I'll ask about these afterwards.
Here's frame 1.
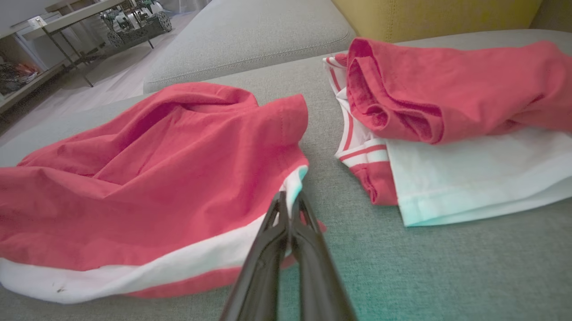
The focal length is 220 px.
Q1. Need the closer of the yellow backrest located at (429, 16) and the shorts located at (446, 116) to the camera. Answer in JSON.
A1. {"result": "shorts"}

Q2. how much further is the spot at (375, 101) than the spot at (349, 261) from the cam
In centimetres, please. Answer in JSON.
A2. {"result_cm": 4.4}

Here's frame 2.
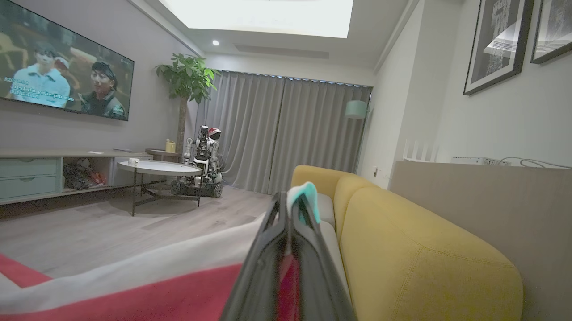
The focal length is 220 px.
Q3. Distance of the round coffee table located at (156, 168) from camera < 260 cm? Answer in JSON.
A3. {"result": true}

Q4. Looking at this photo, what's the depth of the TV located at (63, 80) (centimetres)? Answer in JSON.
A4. {"result_cm": 178.5}

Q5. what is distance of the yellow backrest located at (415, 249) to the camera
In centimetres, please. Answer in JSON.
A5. {"result_cm": 51.0}

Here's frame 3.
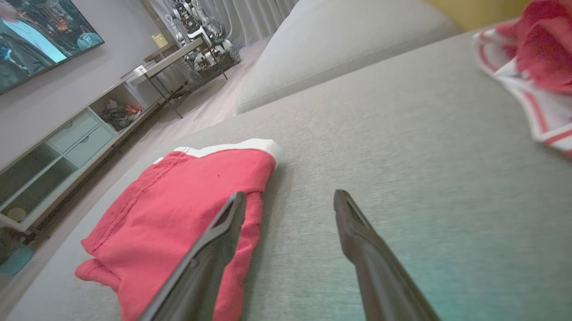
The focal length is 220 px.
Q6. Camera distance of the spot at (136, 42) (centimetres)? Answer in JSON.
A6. {"result_cm": 240.5}

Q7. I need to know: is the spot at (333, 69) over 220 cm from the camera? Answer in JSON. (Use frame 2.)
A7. {"result": true}

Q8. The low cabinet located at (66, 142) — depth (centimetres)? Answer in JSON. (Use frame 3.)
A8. {"result_cm": 161.0}

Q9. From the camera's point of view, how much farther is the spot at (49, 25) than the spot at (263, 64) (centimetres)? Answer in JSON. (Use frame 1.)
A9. {"result_cm": 84.3}

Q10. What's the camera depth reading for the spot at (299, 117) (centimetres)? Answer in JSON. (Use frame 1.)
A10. {"result_cm": 14.1}

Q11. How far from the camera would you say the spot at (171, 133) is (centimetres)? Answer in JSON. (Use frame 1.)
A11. {"result_cm": 17.6}

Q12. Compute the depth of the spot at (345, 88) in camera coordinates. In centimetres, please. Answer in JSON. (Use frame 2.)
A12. {"result_cm": 318.6}

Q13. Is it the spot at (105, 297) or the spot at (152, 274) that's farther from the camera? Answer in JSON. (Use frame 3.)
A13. {"result": "spot at (105, 297)"}

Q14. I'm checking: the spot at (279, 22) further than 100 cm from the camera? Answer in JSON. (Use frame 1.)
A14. {"result": false}

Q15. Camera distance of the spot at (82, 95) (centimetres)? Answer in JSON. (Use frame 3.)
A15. {"result_cm": 190.9}

